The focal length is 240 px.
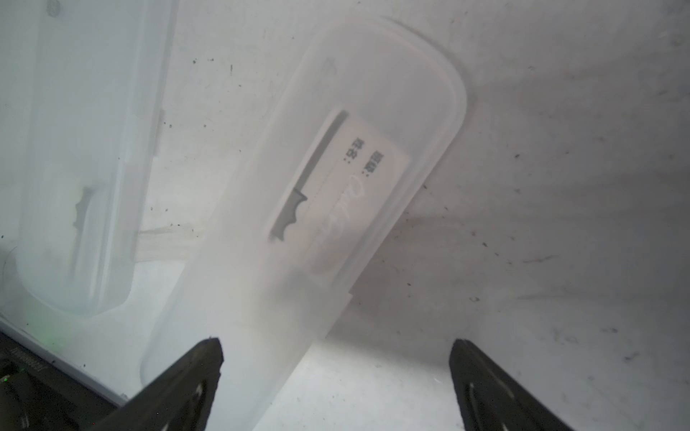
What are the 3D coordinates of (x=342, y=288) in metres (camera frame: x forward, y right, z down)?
(0.125, 0.002, 0.035)

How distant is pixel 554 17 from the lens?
0.10m

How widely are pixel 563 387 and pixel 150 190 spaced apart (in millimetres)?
231

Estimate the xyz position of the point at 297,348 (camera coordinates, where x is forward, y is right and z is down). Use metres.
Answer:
(0.133, -0.022, 0.068)

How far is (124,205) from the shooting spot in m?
0.15

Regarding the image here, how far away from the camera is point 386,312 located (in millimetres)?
120

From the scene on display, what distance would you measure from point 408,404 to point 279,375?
70 mm

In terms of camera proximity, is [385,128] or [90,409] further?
[90,409]

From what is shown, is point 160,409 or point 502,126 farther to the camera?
point 502,126

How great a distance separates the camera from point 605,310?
0.324 ft

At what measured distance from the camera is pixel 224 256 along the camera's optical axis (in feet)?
0.46

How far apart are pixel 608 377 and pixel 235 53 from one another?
22.2 cm

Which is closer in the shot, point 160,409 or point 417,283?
point 160,409

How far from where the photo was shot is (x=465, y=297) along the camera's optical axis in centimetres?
11.1

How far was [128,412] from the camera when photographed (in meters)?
0.06

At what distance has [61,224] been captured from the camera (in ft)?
0.54

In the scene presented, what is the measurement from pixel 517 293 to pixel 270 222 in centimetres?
12.2

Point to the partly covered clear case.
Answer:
(346, 168)
